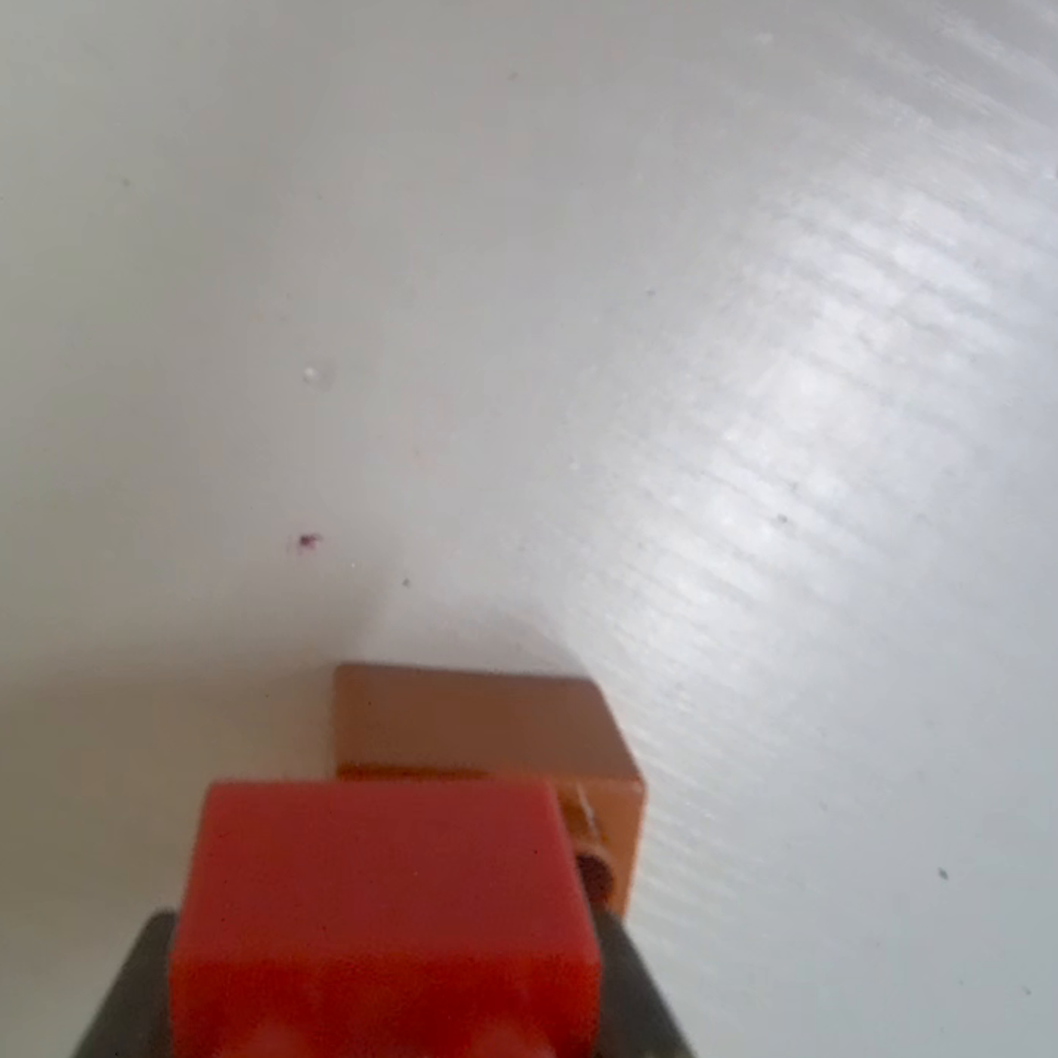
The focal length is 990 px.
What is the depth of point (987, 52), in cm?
9.9
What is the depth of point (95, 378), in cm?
10.3
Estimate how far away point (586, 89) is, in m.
0.098
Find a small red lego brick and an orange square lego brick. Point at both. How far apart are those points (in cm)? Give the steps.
Small red lego brick: at (383, 932), depth ≈ 7.2 cm
Orange square lego brick: at (413, 722), depth ≈ 10.4 cm
Gap across the image ≈ 0.6 cm
Depth gap = 10.4 - 7.2 = 3.2 cm
Straight-line distance = √(gap across the image² + depth gap²) = √(0.6² + 3.2²) = 3.3 cm
